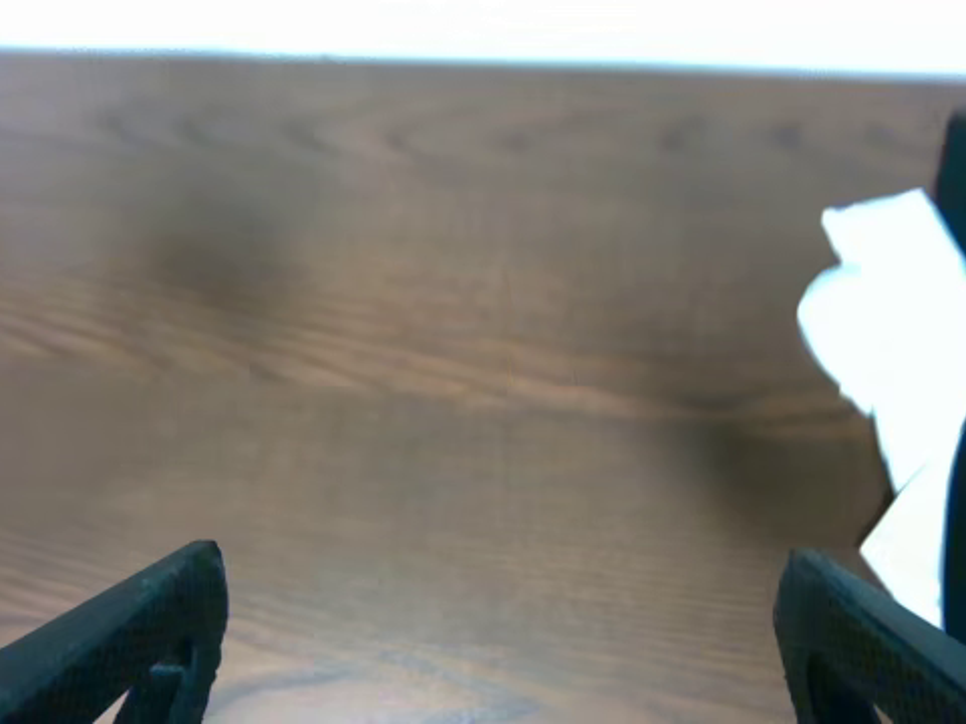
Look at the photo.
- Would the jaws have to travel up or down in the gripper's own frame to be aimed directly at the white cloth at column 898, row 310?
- Down
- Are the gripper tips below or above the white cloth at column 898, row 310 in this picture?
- Below
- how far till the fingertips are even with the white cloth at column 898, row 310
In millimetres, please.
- About 341 millimetres
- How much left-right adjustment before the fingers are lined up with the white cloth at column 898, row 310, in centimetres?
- 26.6 centimetres right
